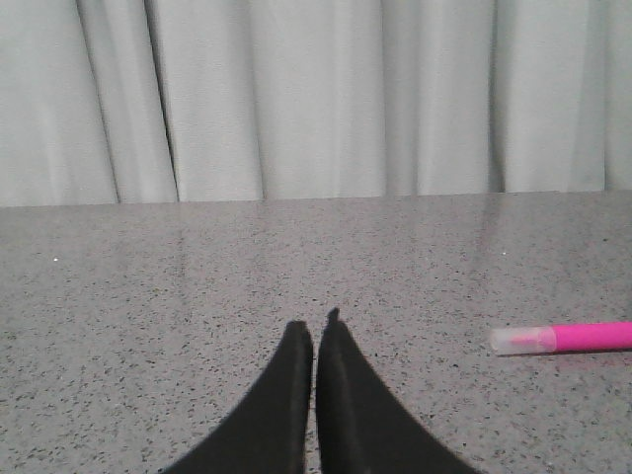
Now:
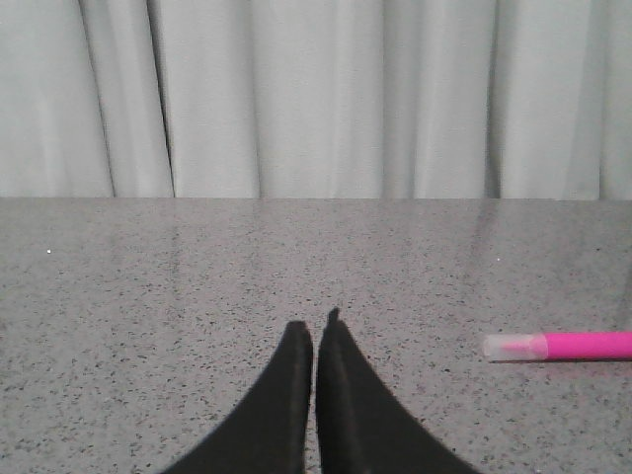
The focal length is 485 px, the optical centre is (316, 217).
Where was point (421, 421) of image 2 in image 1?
[430, 417]
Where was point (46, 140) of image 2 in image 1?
[50, 150]
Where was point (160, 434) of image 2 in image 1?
[170, 438]
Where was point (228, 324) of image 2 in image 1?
[235, 326]
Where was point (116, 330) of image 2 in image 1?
[123, 336]
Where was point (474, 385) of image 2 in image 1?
[483, 379]
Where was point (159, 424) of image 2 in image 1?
[169, 428]
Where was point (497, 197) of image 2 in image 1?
[501, 191]
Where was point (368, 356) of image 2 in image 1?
[376, 354]
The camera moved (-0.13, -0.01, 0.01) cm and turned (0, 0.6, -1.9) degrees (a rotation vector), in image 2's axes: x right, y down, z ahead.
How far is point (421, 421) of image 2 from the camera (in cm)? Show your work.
In image 1: (430, 417)
Lens distortion: small
Without the rotation = (430, 417) rotated by (0, -0.6, 1.9) degrees = (418, 420)
Parallax in x = 418 - 421 = -3 px, too small to triangulate
Estimated depth ≈ 24.7 cm
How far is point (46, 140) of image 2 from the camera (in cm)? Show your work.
In image 1: (50, 150)
Lens distortion: small
Without the rotation = (50, 150) rotated by (0, -0.6, 1.9) degrees = (46, 141)
Parallax in y = 141 - 140 = 1 px, too small to triangulate
Estimated depth ≈ 59.0 cm
